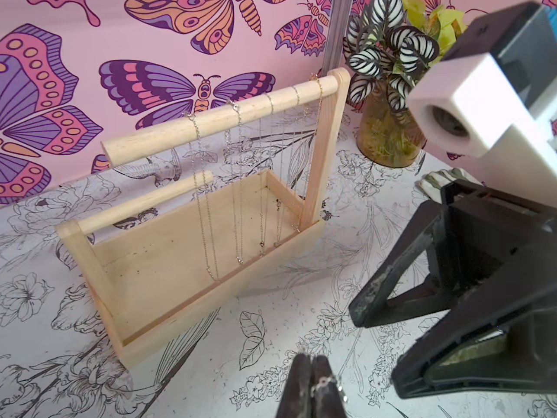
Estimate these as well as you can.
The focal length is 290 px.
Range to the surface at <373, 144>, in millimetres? It's roughly 628 millimetres from the lens.
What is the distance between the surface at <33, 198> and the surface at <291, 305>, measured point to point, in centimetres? That's roughly 43.3 centimetres.
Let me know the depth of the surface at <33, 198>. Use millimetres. Somewhere near 503 millimetres.
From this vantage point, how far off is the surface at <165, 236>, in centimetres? The depth is 46.1 centimetres.
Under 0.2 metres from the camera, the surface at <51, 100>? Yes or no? No
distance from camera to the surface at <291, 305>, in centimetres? Its depth is about 40.2 centimetres.
